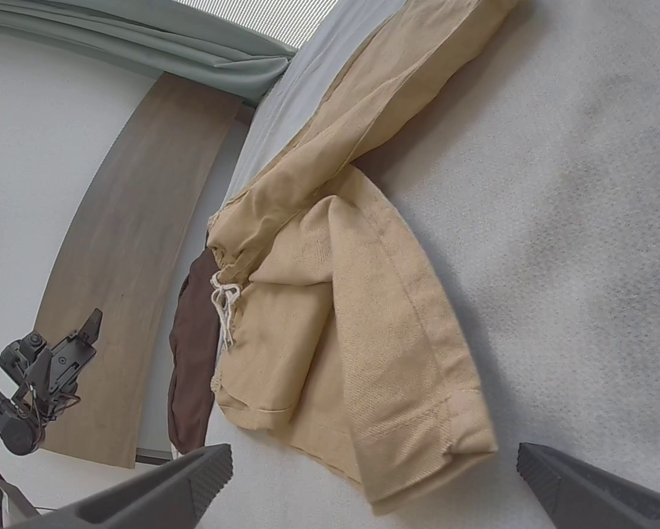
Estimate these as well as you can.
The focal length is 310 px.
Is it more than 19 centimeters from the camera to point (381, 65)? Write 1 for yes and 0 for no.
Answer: 1
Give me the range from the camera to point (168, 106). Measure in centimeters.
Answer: 117.7 centimeters.
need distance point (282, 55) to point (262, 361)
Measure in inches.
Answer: 50.8 inches.
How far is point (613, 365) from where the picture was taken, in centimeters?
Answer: 5.9 centimeters.
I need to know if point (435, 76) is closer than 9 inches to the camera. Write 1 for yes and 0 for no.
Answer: 1
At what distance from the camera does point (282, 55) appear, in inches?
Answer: 45.2 inches.
